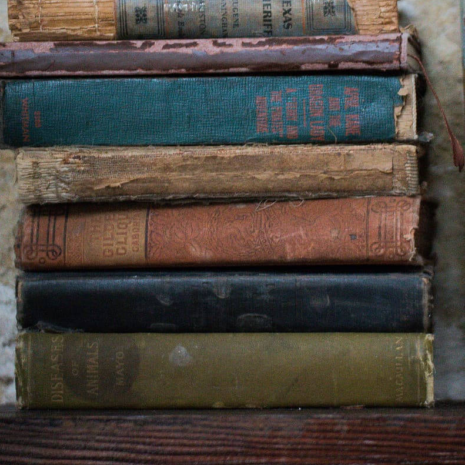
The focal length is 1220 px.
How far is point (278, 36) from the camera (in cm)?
59.4
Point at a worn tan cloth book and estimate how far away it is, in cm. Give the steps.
Position in the image: (218, 171)
Edges: (19, 174), (417, 169)
Apparent size = √((417 - 19)² + (174 - 169)²) = 398 px
Actual size ≈ 18.6 cm
Depth = focal length × actual size / apparent size = 1220 × 18.6 / 398 = 57.0 cm
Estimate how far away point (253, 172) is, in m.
0.570
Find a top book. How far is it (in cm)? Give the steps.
Position in the image: (201, 11)
Edges: (9, 14), (397, 8)
Apparent size = √((397 - 9)² + (14 - 8)²) = 388 px
Actual size ≈ 18.9 cm
Depth = focal length × actual size / apparent size = 1220 × 18.9 / 388 = 59.4 cm
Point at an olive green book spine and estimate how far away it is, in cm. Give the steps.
Position in the image: (224, 370)
Edges: (16, 370), (430, 370)
Apparent size = 430 - 16 = 414 px
Actual size ≈ 19.1 cm
Depth = focal length × actual size / apparent size = 1220 × 19.1 / 414 = 56.3 cm
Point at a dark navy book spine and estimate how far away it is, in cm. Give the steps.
Position in the image: (228, 300)
Edges: (20, 300), (431, 300)
Apparent size = 431 - 20 = 411 px
Actual size ≈ 19.2 cm
Depth = focal length × actual size / apparent size = 1220 × 19.2 / 411 = 57.0 cm
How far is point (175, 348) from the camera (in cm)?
56.8
